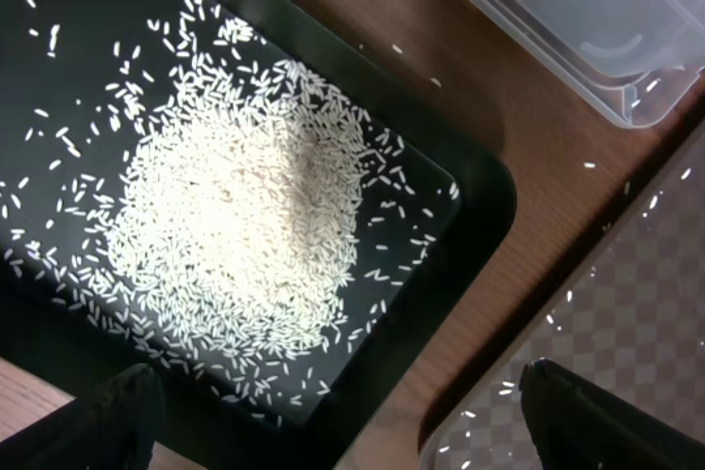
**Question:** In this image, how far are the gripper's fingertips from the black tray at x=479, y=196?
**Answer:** 147mm

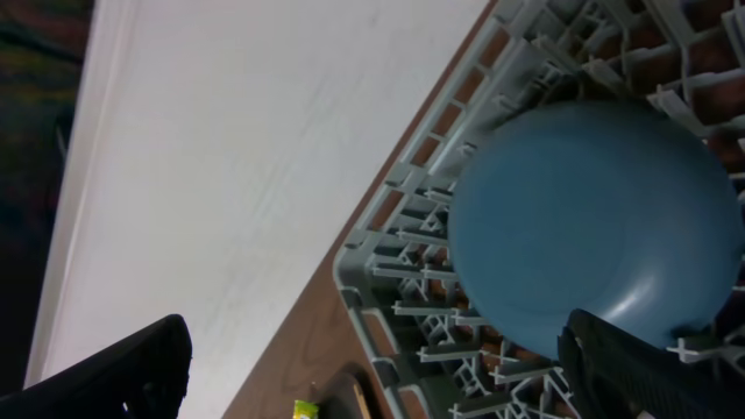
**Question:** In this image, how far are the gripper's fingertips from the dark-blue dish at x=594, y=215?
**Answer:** 202mm

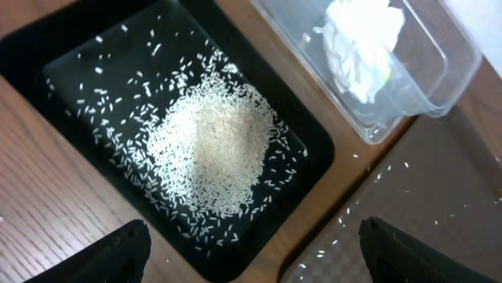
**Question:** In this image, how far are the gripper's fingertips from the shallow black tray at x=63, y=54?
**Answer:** 258mm

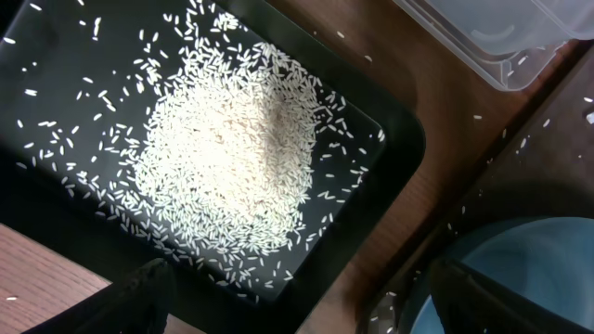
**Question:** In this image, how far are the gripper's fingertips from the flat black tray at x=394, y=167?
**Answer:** 139mm

